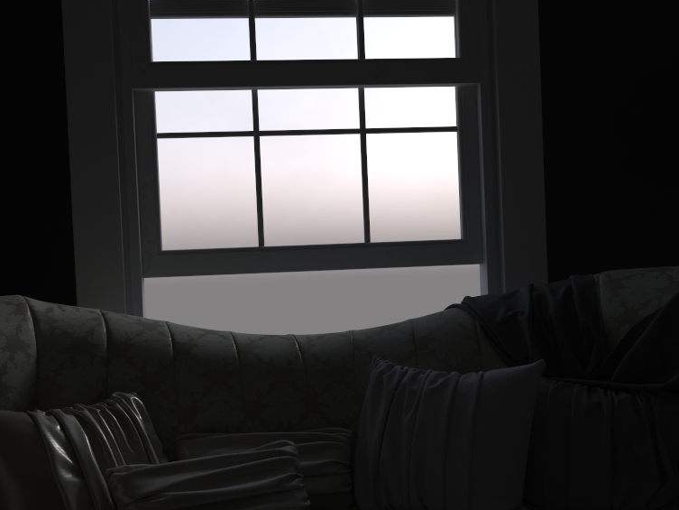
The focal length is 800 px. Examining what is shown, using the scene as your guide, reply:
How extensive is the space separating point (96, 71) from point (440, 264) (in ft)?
5.00

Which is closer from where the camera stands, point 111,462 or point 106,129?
point 111,462

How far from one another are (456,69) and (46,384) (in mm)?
1960

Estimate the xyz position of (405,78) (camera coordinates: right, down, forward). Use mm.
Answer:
(259, -691, 3207)

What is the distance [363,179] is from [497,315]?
88cm

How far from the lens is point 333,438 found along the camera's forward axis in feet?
7.85

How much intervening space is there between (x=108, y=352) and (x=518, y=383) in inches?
48.8

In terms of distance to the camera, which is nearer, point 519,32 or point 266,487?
point 266,487

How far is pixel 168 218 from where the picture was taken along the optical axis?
3140 mm

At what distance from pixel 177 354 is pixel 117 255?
0.66 m

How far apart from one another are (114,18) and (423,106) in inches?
49.4

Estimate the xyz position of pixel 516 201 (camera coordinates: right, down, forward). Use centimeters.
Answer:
(70, -21, 322)

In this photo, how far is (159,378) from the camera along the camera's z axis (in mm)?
2453

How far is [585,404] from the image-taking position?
2288 millimetres

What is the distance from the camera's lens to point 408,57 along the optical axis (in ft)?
10.6

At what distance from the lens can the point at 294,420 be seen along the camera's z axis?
2491mm

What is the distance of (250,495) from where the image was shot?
2026 millimetres

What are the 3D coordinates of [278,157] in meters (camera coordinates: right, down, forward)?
(-0.24, -0.39, 3.21)

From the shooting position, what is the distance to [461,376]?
2363 millimetres

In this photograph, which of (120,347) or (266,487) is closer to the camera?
(266,487)

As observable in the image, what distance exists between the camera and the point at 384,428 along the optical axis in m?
2.36

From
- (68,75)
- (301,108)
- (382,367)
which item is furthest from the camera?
(301,108)

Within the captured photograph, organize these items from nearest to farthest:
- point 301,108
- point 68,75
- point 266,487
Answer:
point 266,487 → point 68,75 → point 301,108
